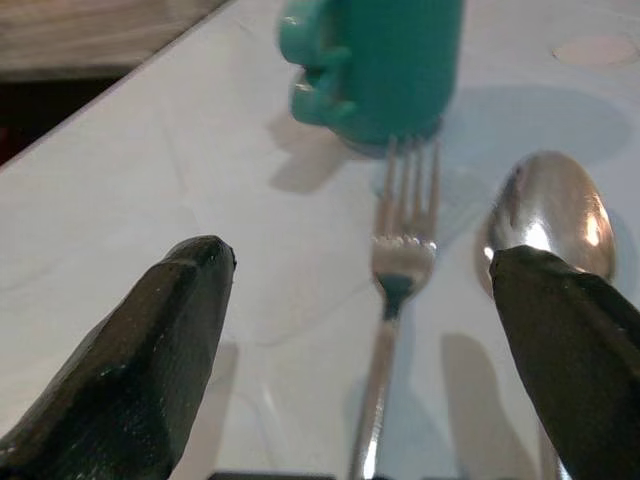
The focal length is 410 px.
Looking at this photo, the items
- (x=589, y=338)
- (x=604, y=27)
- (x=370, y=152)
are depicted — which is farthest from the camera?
(x=604, y=27)

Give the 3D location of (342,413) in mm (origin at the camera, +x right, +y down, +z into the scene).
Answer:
(7, 52, 116)

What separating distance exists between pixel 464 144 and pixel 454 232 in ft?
0.204

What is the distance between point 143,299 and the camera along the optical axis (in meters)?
0.069

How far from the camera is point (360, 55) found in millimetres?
156

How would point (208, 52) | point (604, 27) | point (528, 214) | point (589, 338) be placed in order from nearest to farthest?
1. point (589, 338)
2. point (528, 214)
3. point (604, 27)
4. point (208, 52)

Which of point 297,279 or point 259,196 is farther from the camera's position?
point 259,196

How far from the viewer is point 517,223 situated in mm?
137

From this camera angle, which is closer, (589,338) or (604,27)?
(589,338)

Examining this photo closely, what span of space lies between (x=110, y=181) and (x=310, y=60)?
14.1 cm

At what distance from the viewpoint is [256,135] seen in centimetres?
23.6

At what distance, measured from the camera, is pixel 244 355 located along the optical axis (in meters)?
0.134

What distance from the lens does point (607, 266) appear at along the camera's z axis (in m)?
0.121

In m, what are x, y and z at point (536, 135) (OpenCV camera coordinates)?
(0.107, -0.048, 0.195)

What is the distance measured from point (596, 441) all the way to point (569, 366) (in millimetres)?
12

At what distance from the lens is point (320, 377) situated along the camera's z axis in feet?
0.409

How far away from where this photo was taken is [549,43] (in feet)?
0.873

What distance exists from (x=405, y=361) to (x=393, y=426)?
20mm

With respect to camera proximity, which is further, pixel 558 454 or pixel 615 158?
pixel 615 158

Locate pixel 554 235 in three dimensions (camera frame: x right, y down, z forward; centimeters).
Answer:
(7.5, 0.0, 12.7)

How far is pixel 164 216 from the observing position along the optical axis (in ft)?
0.637

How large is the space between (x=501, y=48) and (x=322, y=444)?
0.272 m

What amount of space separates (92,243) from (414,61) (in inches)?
6.41
